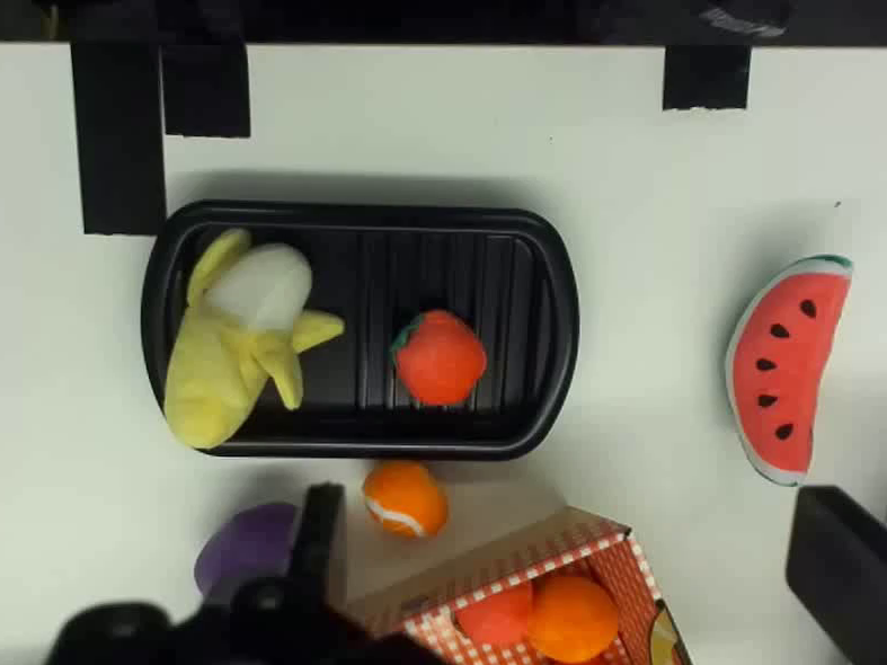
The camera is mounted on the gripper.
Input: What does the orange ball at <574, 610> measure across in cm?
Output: 5.3cm
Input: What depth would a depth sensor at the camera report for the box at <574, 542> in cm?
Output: 47.1cm
